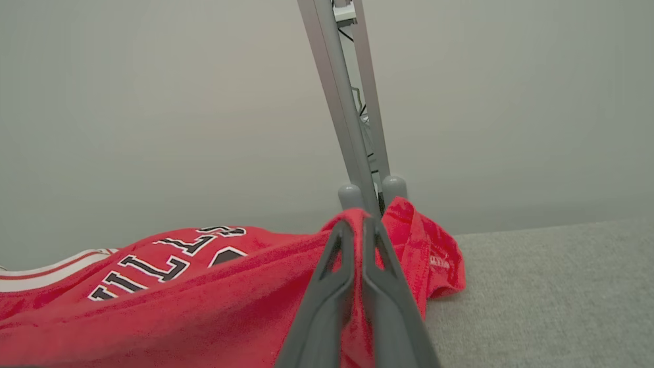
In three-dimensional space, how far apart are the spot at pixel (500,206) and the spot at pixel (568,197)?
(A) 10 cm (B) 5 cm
(A)
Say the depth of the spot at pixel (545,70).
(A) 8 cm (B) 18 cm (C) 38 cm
(C)
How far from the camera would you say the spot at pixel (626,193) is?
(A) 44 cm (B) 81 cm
(A)
